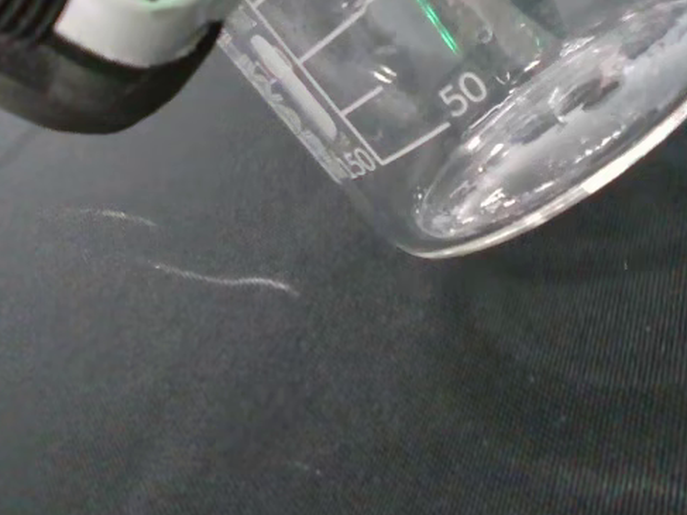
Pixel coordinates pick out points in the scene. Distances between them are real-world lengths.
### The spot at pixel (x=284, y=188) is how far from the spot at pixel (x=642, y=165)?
~9.6 cm

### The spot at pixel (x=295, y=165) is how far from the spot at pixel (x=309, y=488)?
~11.1 cm

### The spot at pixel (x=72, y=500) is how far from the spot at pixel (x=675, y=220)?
~12.0 cm

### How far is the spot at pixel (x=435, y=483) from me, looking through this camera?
~12.3 cm

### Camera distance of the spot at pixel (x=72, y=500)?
~16.6 cm

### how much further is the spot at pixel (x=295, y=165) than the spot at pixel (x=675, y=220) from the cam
~9.0 cm

